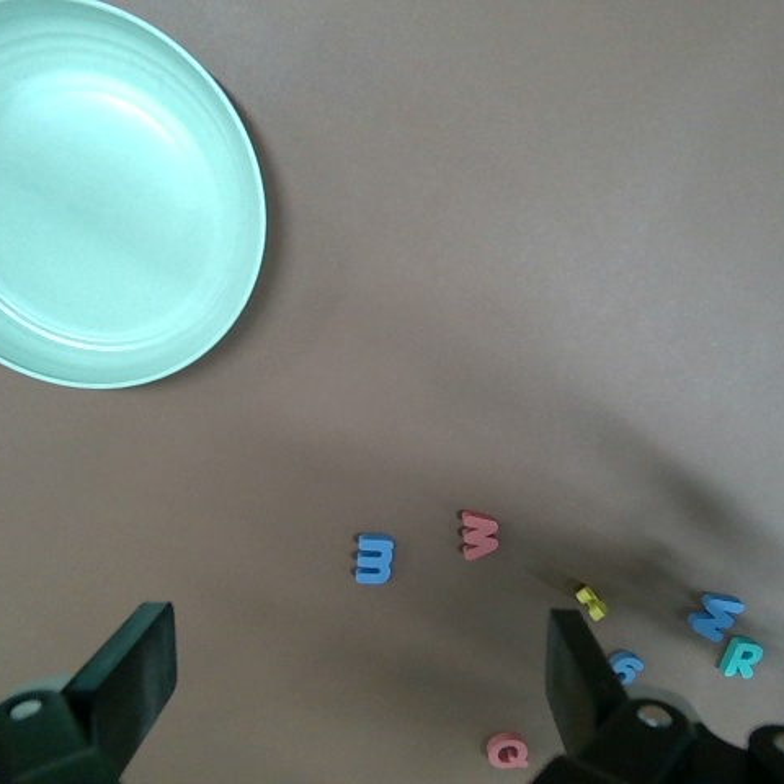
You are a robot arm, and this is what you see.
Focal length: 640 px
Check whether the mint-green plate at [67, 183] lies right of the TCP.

No

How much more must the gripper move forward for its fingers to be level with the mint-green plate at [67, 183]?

19.8 cm

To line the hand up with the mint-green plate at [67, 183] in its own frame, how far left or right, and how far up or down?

Left: 17.5 cm; up: 16.4 cm

